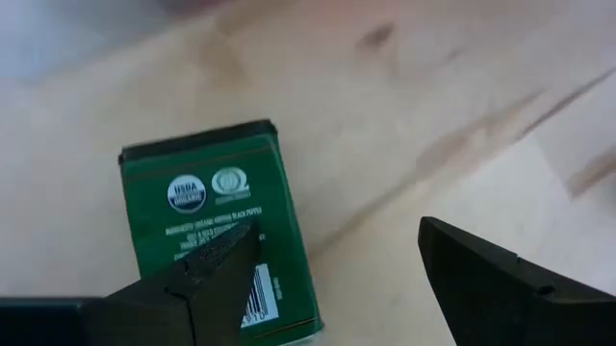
The move that takes the tool tip to the green tin located at 212,173, in its own frame, is four centimetres left, two centimetres up and zero centimetres forward.
